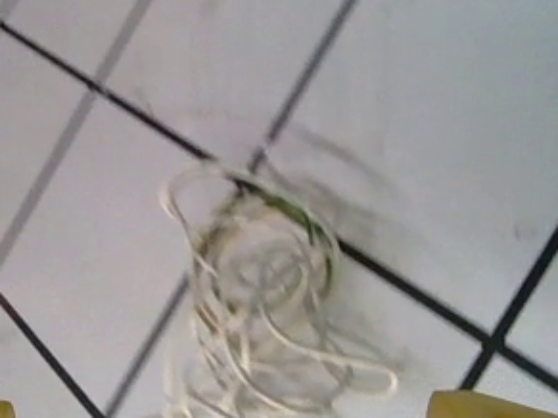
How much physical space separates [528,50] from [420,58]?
0.03 metres

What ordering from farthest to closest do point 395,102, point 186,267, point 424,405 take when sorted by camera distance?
point 186,267
point 395,102
point 424,405

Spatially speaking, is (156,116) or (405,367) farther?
(156,116)

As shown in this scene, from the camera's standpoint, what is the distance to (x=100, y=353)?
0.926 ft

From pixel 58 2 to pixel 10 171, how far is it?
0.284 feet

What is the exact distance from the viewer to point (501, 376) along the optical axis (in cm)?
20.5

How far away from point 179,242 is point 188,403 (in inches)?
2.23

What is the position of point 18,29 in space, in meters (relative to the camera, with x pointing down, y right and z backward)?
(-0.091, -0.133, -0.370)

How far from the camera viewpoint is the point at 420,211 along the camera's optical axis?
228mm

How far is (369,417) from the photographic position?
0.22m

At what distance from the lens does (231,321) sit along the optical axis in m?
0.26

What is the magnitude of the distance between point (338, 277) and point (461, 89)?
0.07 metres

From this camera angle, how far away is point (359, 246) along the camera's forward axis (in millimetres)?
236

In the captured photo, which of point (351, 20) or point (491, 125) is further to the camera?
point (351, 20)

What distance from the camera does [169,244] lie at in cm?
27.7

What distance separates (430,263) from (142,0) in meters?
0.18

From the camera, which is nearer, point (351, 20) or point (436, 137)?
point (436, 137)

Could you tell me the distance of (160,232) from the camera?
282mm

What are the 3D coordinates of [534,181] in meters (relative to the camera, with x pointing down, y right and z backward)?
(-0.008, 0.069, -0.213)

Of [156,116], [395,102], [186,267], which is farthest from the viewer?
[156,116]

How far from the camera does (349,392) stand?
0.23 m

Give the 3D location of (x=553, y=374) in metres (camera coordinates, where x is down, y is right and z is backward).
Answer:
(0.041, 0.068, -0.198)
